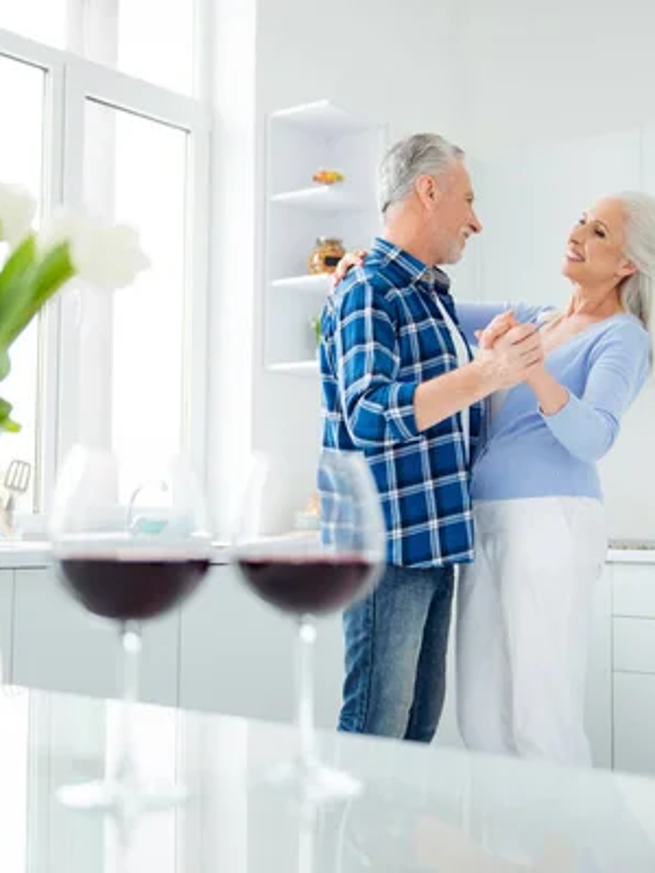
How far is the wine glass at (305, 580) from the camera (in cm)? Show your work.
Endpoints: (320, 451), (320, 802)
Actual size ≈ 21.2 cm
Apparent size = 802 - 451 = 351 px
Focal length ≈ 1270 px
Distance from the camera = focal length · actual size / apparent size = 1270 · 21.2 / 351 = 76.7 cm
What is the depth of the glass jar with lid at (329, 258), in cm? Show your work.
Endpoints: (327, 237), (327, 274)
Actual size ≈ 13.1 cm
Apparent size = 274 - 237 = 37 px
Distance from the camera = focal length · actual size / apparent size = 1270 · 13.1 / 37 = 449.6 cm
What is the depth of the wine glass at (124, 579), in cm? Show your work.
Endpoints: (136, 446), (136, 811)
Actual size ≈ 21.1 cm
Apparent size = 811 - 446 = 365 px
Distance from the camera = focal length · actual size / apparent size = 1270 · 21.1 / 365 = 73.4 cm
